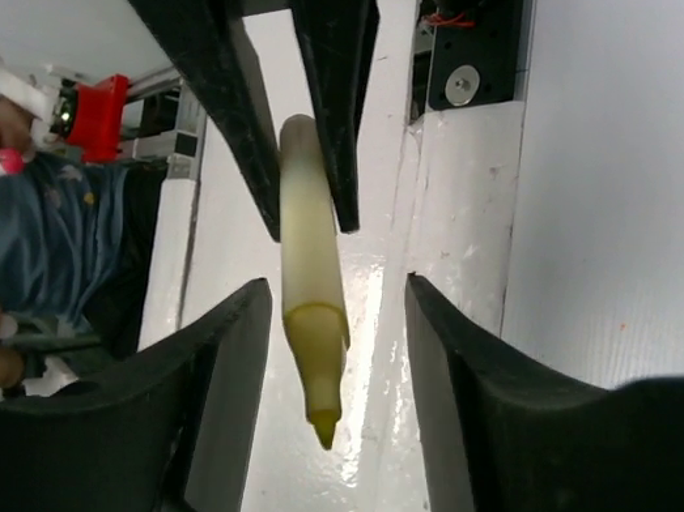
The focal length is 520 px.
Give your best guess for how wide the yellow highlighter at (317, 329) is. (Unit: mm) about 13 millimetres
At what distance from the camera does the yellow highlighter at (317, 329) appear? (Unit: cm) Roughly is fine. about 11 centimetres
